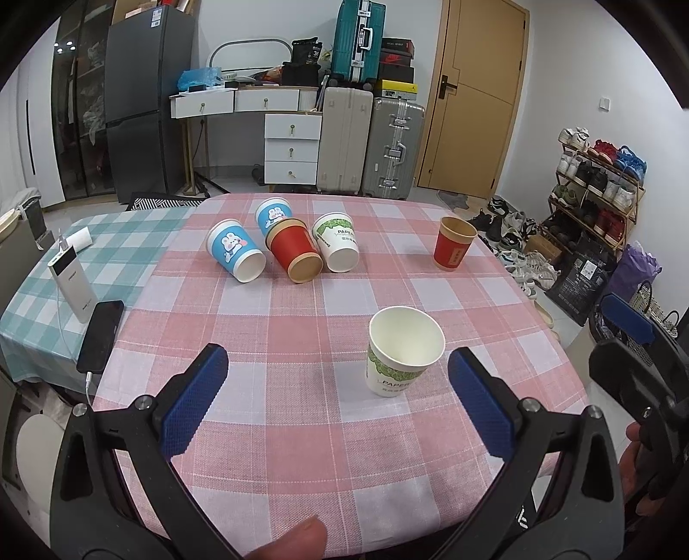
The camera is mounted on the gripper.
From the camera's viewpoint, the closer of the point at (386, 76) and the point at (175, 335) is the point at (175, 335).
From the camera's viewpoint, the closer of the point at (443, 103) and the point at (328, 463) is the point at (328, 463).
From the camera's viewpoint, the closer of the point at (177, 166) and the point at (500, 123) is the point at (177, 166).
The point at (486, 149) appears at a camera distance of 216 cm.
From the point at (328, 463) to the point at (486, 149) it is 284 cm.
